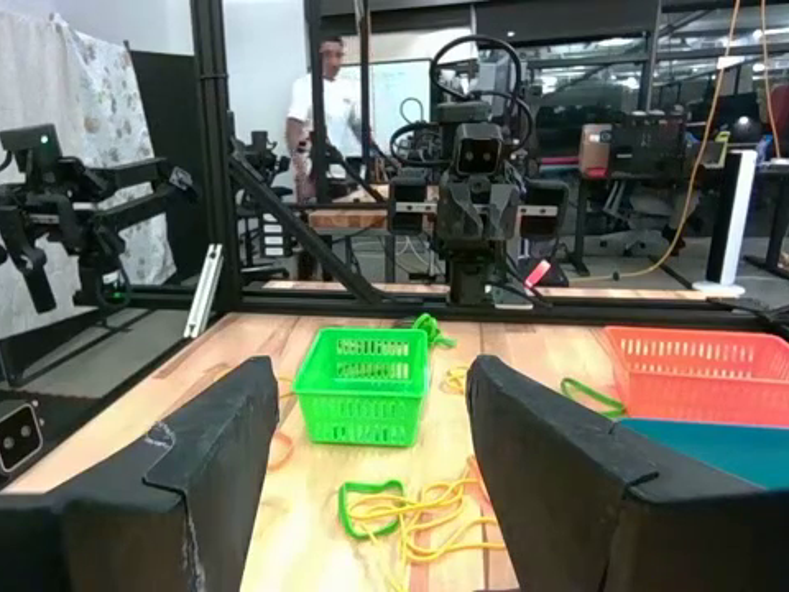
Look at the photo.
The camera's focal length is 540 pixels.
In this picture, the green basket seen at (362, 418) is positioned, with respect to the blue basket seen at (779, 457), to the left.
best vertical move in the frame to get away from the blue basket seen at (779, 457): up
